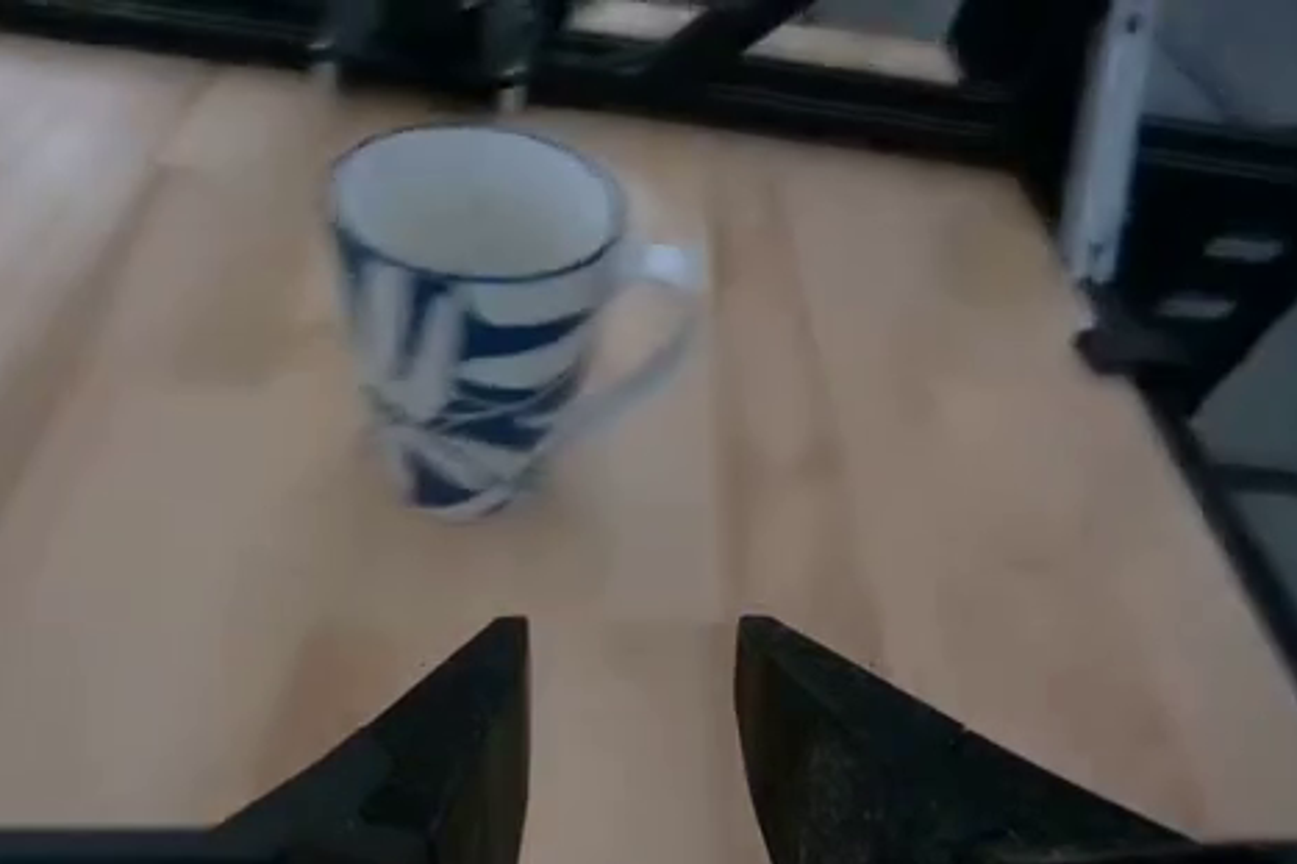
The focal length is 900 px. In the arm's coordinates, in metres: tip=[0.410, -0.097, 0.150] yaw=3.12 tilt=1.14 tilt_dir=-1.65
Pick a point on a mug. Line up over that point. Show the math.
Mug: at (476, 318)
Spot straight below the gripper: below the image
Gap right in the image ≈ -0.029 m
Gap up in the image ≈ 0.144 m
Image right, in the arm's axes = (cos(yaw), sin(yaw)) = (cos(3.12), sin(3.12)) = (-1.000, 0.022)
Image up, in the arm's axes = (-sin(yaw), cos(yaw)) = (-0.022, -1.000)
Move = gap right × image right + gap up × image up = -0.029 × (-1.000, 0.022) + 0.144 × (-0.022, -1.000) = (0.026, -0.145) m
Goal = tip + move = (0.410, -0.097) + (0.026, -0.145) = (0.436, -0.242) m
Distance to move = √(0.026² + (-0.145)²) = 0.147 m
Lined up already (within 0.02 m)? 0.147 ≥ 0.02, so no
